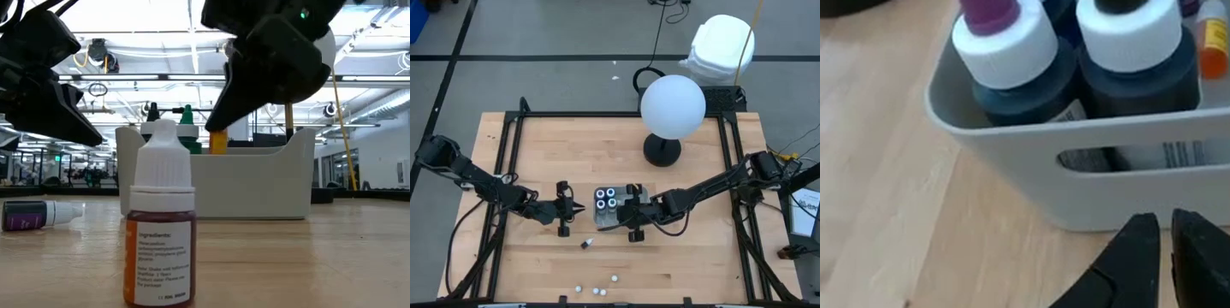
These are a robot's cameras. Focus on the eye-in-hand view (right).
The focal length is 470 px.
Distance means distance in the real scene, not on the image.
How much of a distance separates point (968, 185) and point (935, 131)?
1.84 inches

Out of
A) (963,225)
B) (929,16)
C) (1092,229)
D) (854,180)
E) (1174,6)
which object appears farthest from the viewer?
(929,16)

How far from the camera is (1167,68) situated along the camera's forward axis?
127mm

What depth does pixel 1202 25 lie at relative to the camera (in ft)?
0.724

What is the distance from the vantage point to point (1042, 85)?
14.2 cm

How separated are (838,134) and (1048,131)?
0.200 metres

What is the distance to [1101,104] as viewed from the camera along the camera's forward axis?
13.9 cm

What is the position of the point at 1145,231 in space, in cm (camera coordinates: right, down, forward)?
(2.4, 1.5, 9.0)

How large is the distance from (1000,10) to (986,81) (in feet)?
0.071

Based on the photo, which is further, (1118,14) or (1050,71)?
(1050,71)

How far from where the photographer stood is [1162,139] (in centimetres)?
12.8

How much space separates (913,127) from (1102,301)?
0.744 ft

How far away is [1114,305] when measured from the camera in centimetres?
6.2

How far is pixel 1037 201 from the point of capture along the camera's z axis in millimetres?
175

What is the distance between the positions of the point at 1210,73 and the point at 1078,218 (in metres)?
0.099

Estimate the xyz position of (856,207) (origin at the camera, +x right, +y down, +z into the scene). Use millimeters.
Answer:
(-82, 27, 255)

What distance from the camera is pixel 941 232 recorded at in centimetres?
22.7

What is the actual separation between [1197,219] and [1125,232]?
0.056ft

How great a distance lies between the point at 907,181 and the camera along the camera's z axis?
0.254 meters

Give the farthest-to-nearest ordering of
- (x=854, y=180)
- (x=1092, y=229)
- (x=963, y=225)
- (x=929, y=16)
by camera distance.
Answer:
(x=929, y=16) > (x=854, y=180) > (x=963, y=225) > (x=1092, y=229)

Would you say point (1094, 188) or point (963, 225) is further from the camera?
point (963, 225)

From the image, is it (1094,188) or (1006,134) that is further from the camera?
(1094,188)

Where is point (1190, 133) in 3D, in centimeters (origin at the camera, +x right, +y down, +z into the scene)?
(4.6, -0.6, 12.4)
